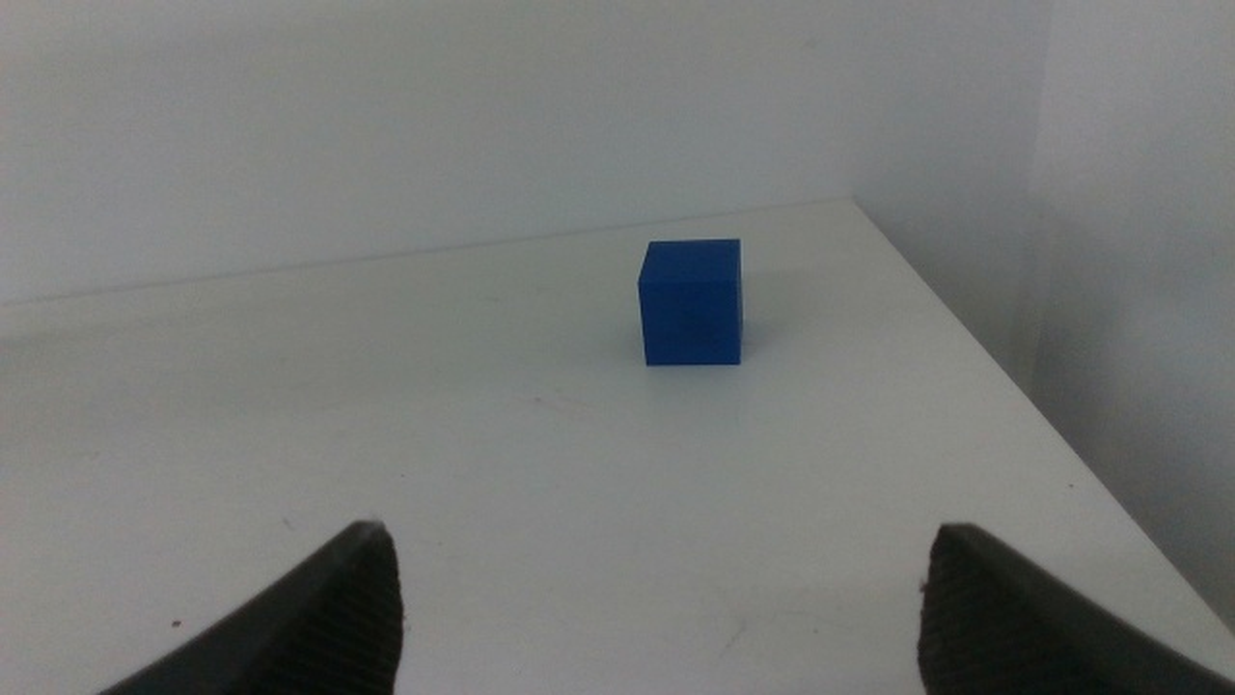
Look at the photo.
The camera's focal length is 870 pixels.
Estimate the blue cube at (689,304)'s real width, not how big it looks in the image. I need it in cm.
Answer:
5.1 cm
